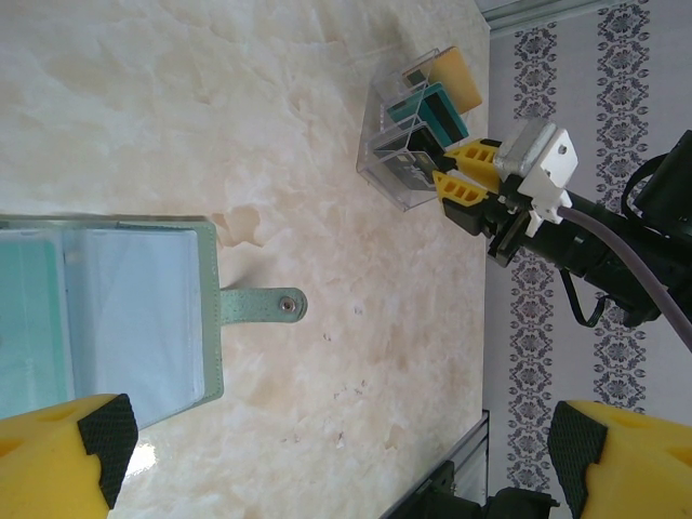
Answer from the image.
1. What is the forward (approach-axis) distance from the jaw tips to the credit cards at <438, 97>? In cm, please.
about 34.7 centimeters
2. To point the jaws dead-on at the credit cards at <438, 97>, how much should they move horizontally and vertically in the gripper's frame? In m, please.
right: 0.088 meters, then up: 0.038 meters
